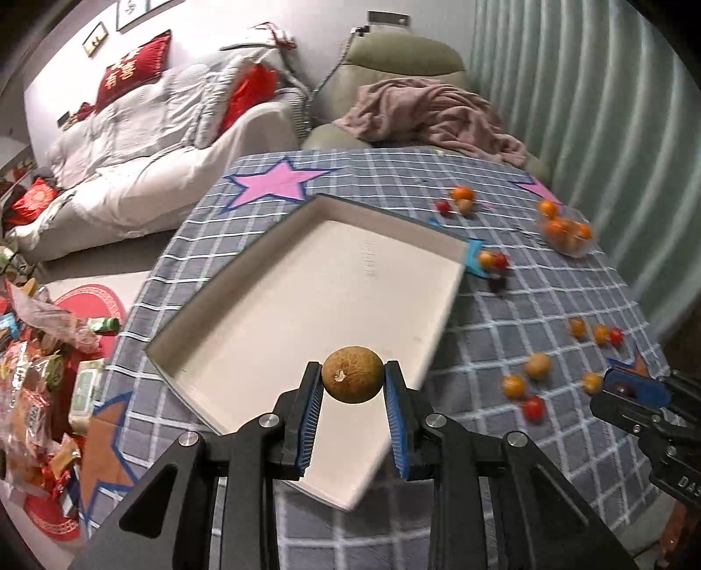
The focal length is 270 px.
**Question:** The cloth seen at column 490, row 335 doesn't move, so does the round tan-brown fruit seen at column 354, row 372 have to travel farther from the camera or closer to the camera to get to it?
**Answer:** farther

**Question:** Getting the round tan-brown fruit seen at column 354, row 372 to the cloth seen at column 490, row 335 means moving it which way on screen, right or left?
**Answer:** right

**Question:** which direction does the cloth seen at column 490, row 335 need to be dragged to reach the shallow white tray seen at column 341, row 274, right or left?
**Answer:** left

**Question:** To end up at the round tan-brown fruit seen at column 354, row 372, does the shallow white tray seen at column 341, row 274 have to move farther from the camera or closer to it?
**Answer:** closer

